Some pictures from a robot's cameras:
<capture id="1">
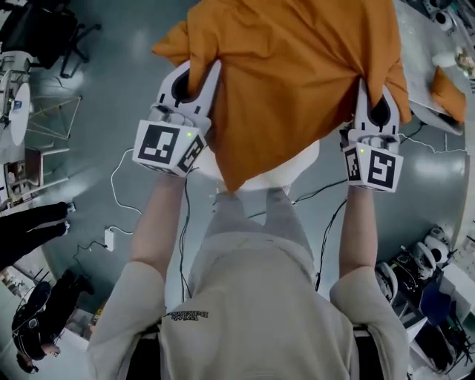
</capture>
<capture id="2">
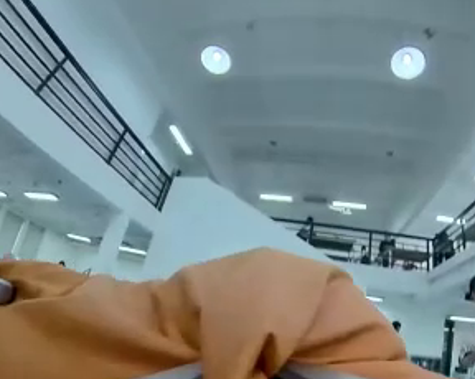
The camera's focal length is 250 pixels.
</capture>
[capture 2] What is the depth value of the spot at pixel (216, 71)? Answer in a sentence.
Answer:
The spot at pixel (216, 71) lies at roughly 4.52 metres from the camera.
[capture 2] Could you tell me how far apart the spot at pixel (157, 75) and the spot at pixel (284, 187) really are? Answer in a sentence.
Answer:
In the real scene, the spot at pixel (157, 75) and the spot at pixel (284, 187) are separated by 5.46 metres, point to point.
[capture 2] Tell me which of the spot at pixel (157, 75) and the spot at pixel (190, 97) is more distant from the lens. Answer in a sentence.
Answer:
Between the spot at pixel (190, 97) and the spot at pixel (157, 75), the one that lies farther from the camera is the spot at pixel (190, 97).
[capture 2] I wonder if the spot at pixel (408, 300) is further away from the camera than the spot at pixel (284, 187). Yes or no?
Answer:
No
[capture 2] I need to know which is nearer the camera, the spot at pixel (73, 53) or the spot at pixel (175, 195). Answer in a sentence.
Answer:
From the camera's viewpoint, the closer of the spot at pixel (73, 53) and the spot at pixel (175, 195) is the spot at pixel (73, 53).
